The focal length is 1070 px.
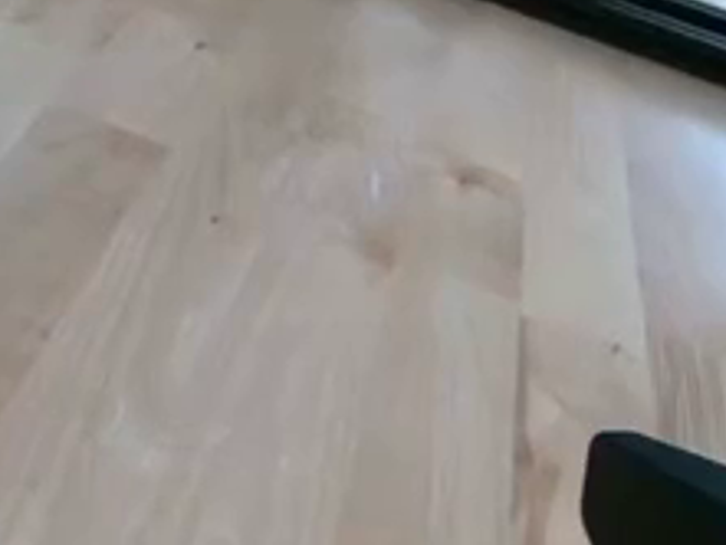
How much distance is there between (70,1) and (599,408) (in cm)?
27.9

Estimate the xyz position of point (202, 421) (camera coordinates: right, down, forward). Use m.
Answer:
(-0.045, 0.041, 0.293)

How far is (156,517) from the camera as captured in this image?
0.261 m

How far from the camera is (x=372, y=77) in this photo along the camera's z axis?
508 mm

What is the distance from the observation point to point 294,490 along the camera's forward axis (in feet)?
0.941

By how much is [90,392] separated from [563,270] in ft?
0.681

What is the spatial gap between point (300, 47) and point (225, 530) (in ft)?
0.959

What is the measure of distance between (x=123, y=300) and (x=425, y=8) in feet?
1.089

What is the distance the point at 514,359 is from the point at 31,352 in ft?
0.532

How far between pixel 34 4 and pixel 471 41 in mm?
235

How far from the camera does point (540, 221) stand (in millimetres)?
453

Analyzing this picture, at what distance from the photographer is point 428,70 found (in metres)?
0.532

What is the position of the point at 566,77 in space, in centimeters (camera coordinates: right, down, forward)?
(9.9, -10.0, 58.4)

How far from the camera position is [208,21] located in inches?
19.48

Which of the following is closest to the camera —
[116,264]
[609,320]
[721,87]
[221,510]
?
[221,510]

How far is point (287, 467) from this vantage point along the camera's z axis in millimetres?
292

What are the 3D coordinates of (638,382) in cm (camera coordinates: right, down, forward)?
(8.9, 3.7, 38.7)

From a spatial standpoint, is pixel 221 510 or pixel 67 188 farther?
pixel 67 188

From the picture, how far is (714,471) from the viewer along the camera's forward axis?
10.2cm

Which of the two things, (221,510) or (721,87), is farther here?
(721,87)

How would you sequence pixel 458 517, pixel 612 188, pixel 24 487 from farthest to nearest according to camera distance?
pixel 612 188
pixel 458 517
pixel 24 487

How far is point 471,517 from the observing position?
0.305 m
